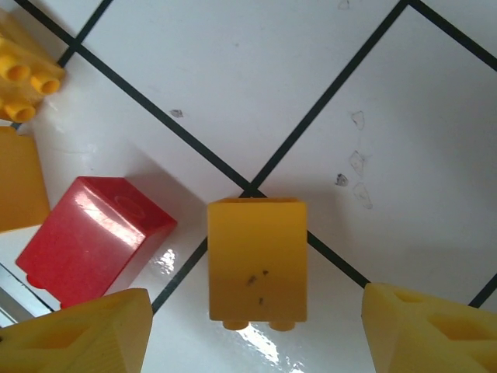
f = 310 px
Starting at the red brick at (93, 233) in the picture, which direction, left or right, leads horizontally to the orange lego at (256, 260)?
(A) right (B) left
A
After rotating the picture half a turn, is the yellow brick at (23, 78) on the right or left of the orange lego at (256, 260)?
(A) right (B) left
A
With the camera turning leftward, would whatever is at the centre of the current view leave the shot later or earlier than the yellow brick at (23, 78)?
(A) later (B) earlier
B
